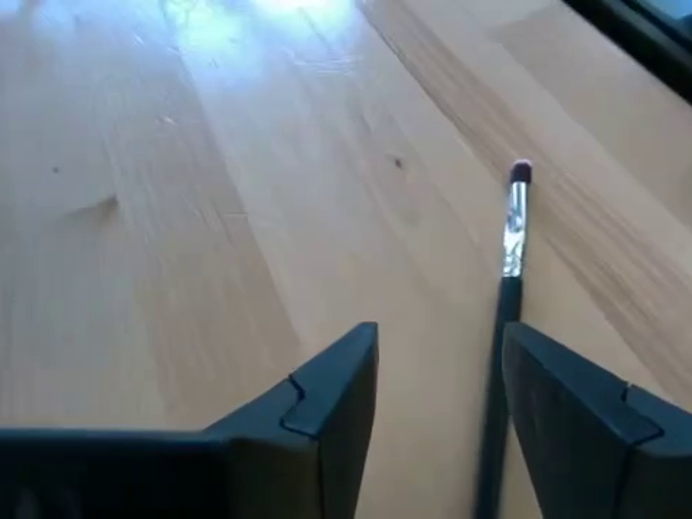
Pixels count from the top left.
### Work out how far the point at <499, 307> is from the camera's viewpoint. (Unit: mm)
156 millimeters

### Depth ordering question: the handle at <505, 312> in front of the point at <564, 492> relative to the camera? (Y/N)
N

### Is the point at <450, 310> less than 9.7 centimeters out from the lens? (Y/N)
N

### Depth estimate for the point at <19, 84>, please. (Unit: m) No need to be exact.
0.26 meters

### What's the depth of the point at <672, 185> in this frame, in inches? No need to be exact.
7 inches

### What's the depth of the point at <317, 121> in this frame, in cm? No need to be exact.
22 centimeters

